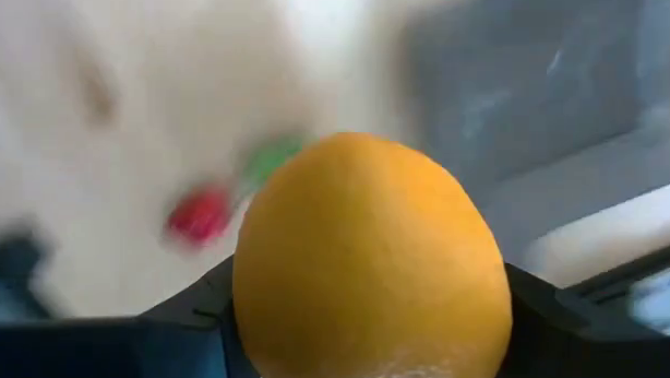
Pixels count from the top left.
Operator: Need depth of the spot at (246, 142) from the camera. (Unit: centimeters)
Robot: 19.9 cm.
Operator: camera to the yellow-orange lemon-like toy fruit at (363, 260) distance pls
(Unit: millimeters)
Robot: 61 mm.
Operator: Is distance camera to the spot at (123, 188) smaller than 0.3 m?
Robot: Yes.
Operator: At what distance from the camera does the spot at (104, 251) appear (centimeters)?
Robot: 20.3 cm.
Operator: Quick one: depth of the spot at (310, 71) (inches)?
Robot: 7.6 in.
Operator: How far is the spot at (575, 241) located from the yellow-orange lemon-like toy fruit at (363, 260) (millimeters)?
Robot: 294 mm.
